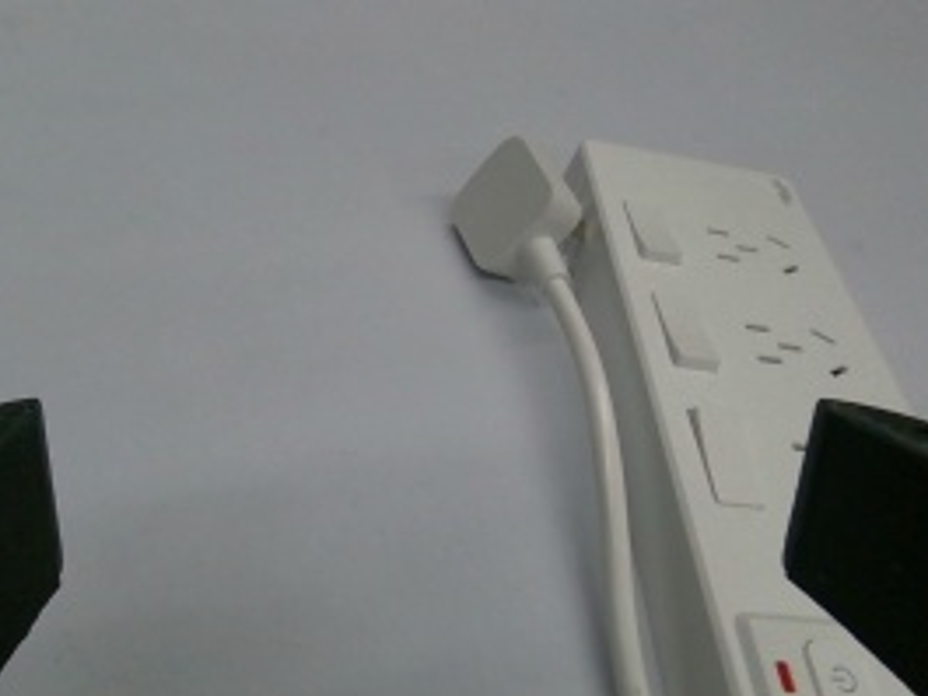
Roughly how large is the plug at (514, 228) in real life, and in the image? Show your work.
Physical span ≈ 3.7 cm
Opposite edges: (478, 264), (563, 180)
Span in pixels = √((563 − 478)² + (264 − 180)²) = 120 px
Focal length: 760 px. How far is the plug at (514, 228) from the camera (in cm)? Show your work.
Depth = focal length × physical span / span in pixels = 760 × 3.7 / 120 = 23.4 cm
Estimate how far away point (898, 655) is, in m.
0.080
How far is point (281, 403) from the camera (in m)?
0.211
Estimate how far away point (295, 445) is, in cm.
20.4
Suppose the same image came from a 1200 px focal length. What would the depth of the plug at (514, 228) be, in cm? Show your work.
Depth = focal length × physical span / span in pixels = 1200 × 3.7 / 120 = 37.0 cm
